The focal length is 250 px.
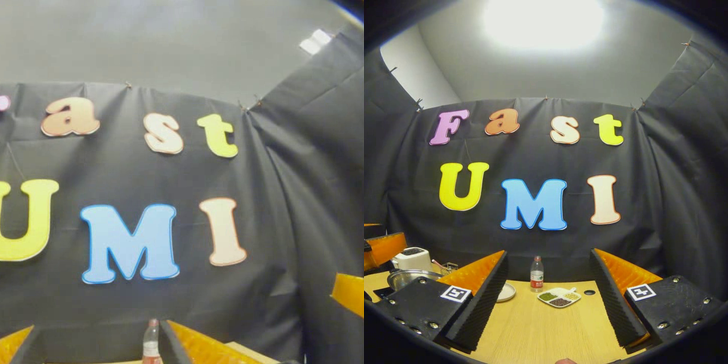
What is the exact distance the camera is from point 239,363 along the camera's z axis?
0.081 metres

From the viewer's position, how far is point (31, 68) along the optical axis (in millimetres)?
2156

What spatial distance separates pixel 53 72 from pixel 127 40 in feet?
3.220

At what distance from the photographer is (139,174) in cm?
101.6

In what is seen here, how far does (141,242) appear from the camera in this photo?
870 mm

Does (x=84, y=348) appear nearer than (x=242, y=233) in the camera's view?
Yes

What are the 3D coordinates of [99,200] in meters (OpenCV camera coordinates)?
(-0.310, 0.078, 0.878)

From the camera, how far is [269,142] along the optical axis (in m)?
1.284

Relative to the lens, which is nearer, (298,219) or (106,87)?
(298,219)

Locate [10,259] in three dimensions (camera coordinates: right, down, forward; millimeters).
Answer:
(-563, 288, 614)

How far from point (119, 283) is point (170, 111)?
3.431 ft

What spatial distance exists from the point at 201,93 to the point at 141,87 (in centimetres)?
176.6

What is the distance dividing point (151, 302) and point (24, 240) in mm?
541

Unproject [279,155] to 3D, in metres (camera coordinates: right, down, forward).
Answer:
(0.523, -0.173, 1.201)

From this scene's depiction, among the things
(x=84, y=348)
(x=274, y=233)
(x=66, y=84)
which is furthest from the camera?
(x=66, y=84)

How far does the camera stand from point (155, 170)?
1.060 m

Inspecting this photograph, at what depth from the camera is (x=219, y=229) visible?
104.0cm

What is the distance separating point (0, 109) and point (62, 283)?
3.256 feet

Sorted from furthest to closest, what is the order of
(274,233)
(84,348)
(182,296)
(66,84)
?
(66,84)
(274,233)
(182,296)
(84,348)

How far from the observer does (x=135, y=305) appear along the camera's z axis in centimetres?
76.9

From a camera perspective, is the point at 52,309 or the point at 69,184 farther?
the point at 69,184

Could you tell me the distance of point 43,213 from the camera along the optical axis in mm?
746

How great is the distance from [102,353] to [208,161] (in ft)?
3.558
